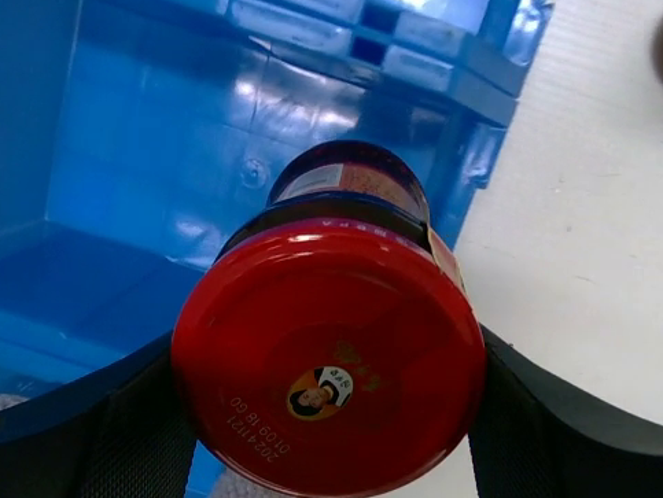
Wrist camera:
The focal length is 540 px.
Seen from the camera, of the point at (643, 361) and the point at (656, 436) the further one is the point at (643, 361).
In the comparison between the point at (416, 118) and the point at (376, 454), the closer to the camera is the point at (376, 454).
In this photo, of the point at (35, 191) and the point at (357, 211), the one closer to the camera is the point at (357, 211).
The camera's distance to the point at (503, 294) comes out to 0.311 m.
